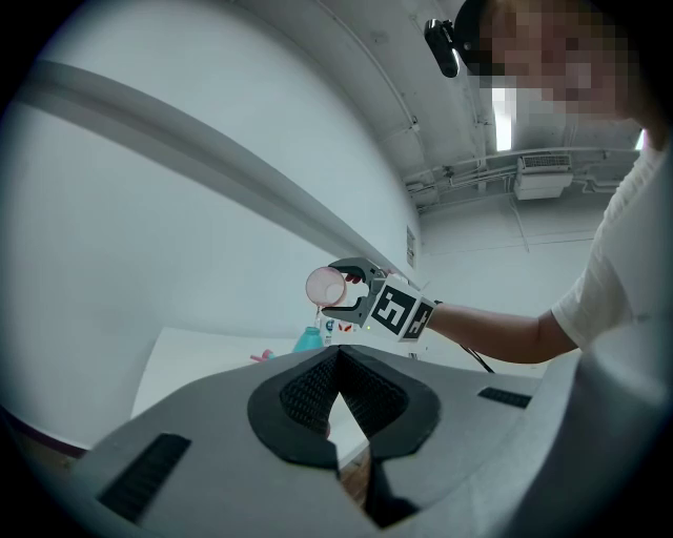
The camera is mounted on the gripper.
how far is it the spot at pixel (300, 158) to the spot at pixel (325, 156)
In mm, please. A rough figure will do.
233 mm.

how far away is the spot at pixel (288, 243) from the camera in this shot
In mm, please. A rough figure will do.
840 mm.

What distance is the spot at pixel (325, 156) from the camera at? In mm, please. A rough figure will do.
879 mm.

